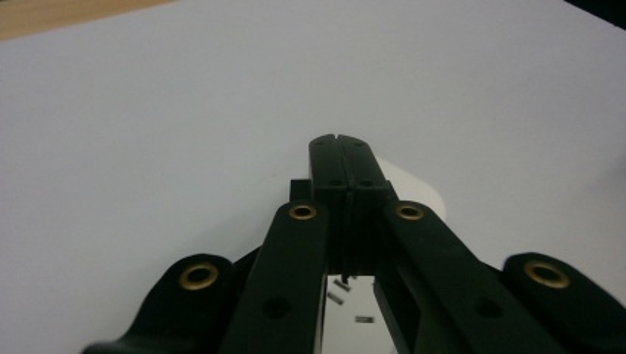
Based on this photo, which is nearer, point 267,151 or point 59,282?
point 59,282

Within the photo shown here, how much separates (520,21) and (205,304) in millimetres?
454

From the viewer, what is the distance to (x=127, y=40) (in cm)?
26.5

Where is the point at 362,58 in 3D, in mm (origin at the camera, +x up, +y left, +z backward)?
(107, -44, -287)

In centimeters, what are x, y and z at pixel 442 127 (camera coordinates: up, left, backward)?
(3.8, -9.9, -24.7)

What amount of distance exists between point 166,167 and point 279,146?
0.238ft

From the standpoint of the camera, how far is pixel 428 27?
334mm

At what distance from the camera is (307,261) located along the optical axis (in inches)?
2.45

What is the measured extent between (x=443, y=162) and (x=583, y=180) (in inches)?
4.18

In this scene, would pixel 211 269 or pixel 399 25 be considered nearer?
pixel 211 269

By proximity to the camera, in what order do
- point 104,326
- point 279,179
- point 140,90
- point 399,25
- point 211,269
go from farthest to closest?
point 399,25 → point 140,90 → point 279,179 → point 104,326 → point 211,269

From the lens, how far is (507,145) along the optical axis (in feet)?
0.799

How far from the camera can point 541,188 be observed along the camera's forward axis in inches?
8.77

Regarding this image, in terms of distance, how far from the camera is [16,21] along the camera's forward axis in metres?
0.268

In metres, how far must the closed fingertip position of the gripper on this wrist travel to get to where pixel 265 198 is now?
0.093

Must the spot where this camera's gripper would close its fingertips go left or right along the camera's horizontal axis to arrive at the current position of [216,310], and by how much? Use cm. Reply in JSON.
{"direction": "left", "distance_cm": 2.1}

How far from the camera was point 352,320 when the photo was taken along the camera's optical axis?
0.425ft

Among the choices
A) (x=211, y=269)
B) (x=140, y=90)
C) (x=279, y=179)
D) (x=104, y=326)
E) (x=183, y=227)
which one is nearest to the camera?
(x=211, y=269)

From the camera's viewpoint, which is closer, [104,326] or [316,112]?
[104,326]

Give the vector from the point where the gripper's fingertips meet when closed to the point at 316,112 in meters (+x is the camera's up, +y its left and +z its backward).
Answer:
(0.044, 0.002, -0.132)

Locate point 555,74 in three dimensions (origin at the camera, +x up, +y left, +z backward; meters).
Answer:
(0.100, -0.237, -0.310)

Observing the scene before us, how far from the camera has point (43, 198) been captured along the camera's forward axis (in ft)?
0.579

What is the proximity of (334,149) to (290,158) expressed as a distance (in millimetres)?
105

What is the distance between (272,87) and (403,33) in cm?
16.1

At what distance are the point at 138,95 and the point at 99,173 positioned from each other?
0.229 feet

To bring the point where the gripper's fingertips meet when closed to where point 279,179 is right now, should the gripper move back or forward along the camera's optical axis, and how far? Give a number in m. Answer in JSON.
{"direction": "forward", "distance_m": 0.094}

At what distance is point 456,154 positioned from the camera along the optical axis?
0.232m
